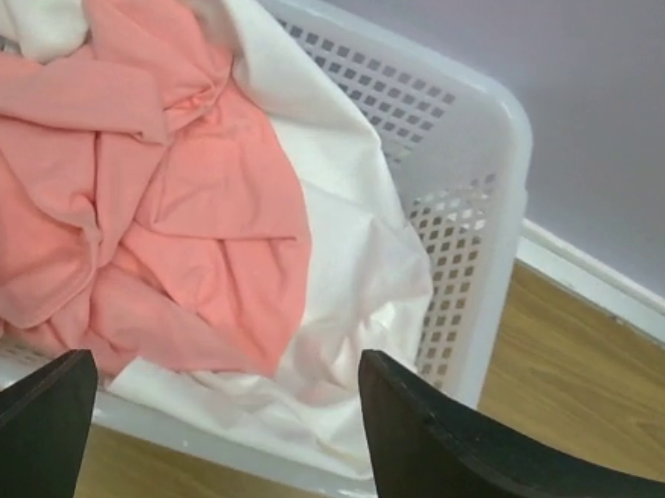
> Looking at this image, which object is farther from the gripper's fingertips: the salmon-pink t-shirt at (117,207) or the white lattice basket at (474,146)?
The white lattice basket.
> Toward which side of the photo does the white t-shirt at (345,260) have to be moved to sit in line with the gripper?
Left.
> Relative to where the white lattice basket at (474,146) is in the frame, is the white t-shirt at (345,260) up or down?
Down.
